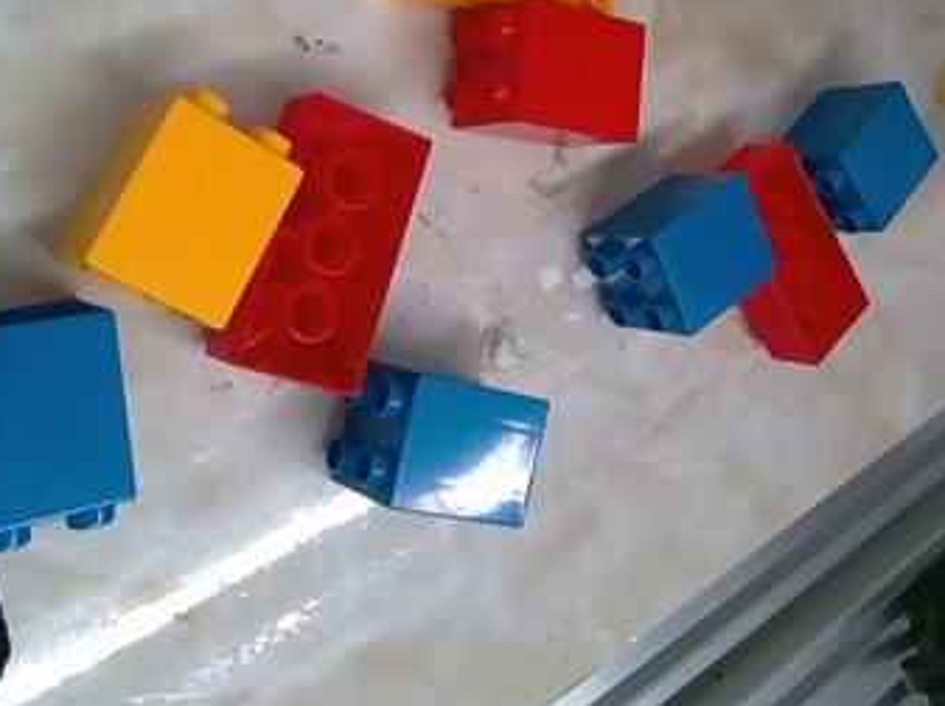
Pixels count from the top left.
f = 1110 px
If the blue lego located at (26, 382) tows the yellow-orange lego located at (175, 222) behind it, which way is the pair heading in the image, left or right?
Answer: Left.
Plotting raw top-origin pixel (x, y) centers on a standard y-up chart, which point sits nearer the chart's bottom, the yellow-orange lego located at (175, 222) or the blue lego located at (26, 382)?
Answer: The yellow-orange lego.
If a tag for the gripper must sit beside it facing away from the blue lego located at (26, 382), should it go on the gripper's right or left side?
Answer: Right.
